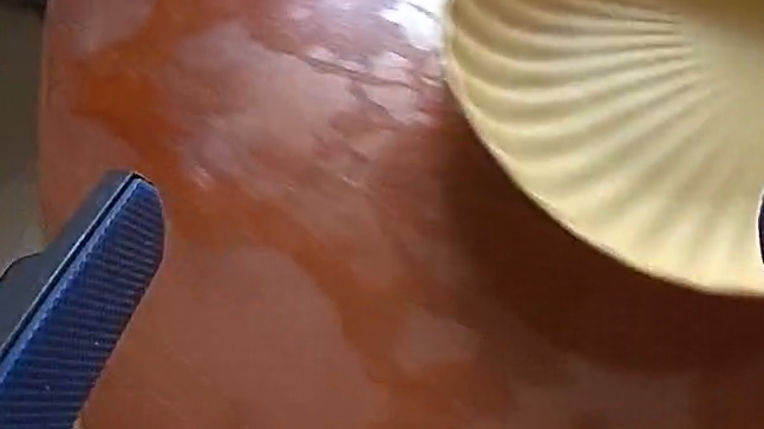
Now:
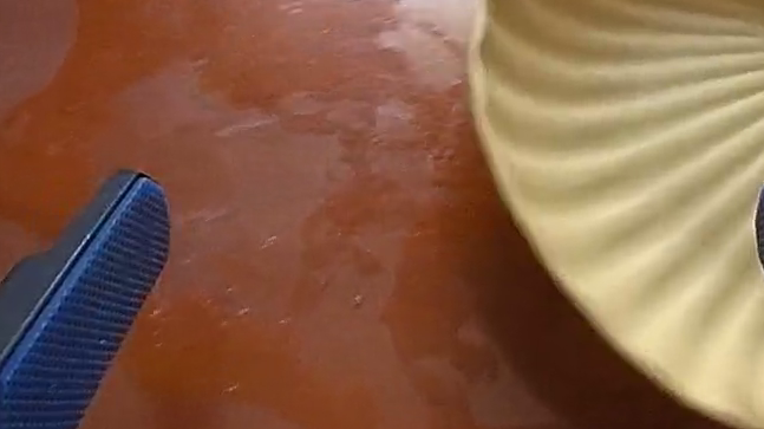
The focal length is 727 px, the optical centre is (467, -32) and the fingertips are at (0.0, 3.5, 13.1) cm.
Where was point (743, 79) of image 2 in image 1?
[665, 53]
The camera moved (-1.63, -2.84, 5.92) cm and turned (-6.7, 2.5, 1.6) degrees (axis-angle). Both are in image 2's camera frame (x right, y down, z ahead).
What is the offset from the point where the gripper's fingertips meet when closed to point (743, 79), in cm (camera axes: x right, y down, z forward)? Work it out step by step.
Match in image 1: (665, 53)
Lens distortion: too large to triangulate
Estimated depth ≈ 16.7 cm
Right of the camera ≈ 6.7 cm
Down from the camera ≈ 2.7 cm
From the fingertips = (right, down, depth) - fingertips = (6.7, 2.7, 16.7) - (0.0, 3.5, 13.1) = (6.7, -0.8, 3.6) cm
Would closing now pinch that exact spot? no
